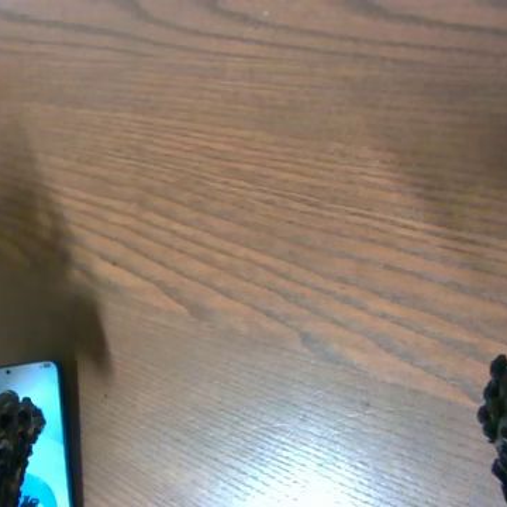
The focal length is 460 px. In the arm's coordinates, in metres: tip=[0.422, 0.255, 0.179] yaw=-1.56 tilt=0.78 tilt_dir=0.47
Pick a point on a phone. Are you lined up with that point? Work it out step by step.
Phone: at (33, 379)
Spot straight below the gripper: (370, 388)
Gap right in the picture ≈ -0.244 m
Gap up in the picture ≈ 0.002 m
Picture right, in the arm's axes = (cos(yaw), sin(yaw)) = (cos(-1.56), sin(-1.56)) = (0.011, -1.000)
Picture up, in the arm's axes = (-sin(yaw), cos(yaw)) = (1.000, 0.011)
Move = gap right × picture right + gap up × picture up = -0.244 × (0.011, -1.000) + 0.002 × (1.000, 0.011) = (-0.001, 0.244) m
Target = tip + move = (0.422, 0.255) + (-0.001, 0.244) = (0.421, 0.499) m
Length of the move = √((-0.001)² + 0.244²) = 0.244 m
Lined up (within 0.02 m)? 0.244 ≥ 0.02, so no
